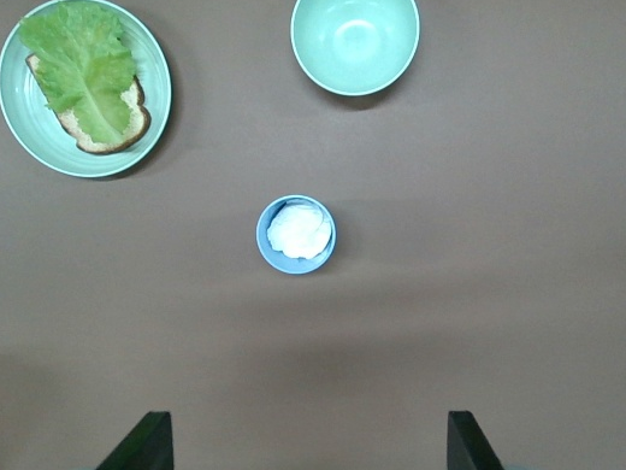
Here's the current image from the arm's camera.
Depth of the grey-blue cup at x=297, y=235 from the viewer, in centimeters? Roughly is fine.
56 centimeters
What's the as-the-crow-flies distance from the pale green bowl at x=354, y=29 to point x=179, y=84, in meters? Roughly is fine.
0.21 meters
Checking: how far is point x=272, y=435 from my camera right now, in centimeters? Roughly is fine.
60 centimeters
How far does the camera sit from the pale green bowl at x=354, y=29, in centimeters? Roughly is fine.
53 centimeters
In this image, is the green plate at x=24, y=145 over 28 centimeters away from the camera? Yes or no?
Yes
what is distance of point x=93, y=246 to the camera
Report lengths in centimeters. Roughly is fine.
59 centimeters
